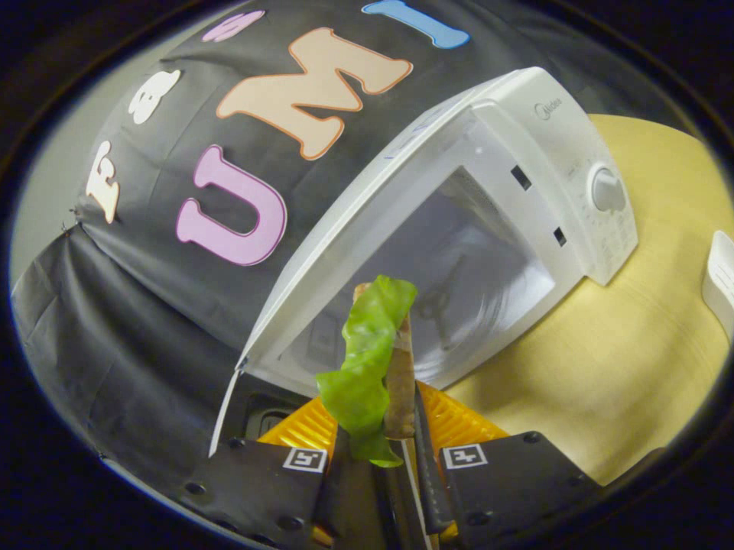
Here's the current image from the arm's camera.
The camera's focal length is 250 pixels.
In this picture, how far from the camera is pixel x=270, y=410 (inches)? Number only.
7.8
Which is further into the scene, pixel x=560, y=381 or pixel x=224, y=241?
pixel x=224, y=241
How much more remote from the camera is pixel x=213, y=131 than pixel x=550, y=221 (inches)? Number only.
8.4
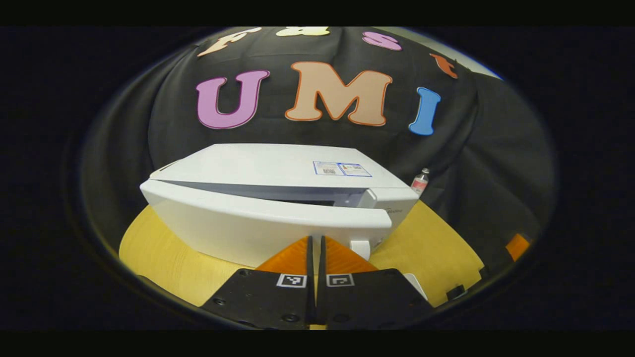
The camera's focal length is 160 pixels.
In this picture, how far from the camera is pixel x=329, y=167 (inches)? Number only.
9.3
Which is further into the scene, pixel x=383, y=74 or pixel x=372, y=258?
pixel x=383, y=74
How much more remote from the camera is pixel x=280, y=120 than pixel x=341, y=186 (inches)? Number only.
11.5
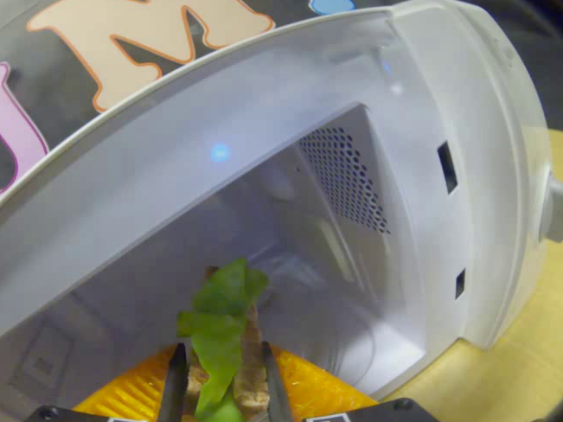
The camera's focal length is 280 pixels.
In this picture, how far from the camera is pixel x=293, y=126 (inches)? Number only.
2.8
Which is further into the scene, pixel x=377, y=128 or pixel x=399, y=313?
pixel x=399, y=313
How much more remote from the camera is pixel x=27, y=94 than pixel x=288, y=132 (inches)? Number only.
7.6
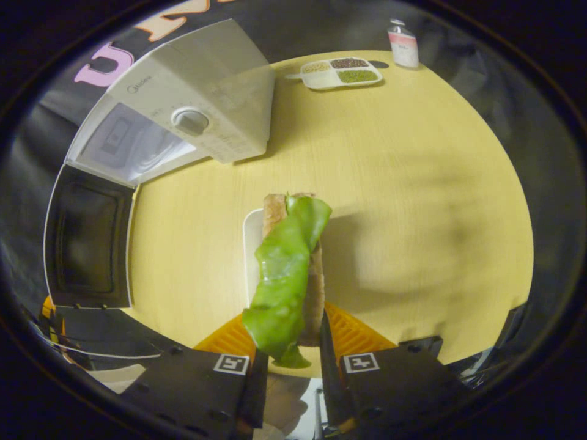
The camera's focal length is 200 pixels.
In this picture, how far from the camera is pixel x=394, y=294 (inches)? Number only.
7.5
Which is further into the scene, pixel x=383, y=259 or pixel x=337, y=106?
pixel x=337, y=106
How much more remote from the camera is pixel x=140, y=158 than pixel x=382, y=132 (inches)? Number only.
4.9
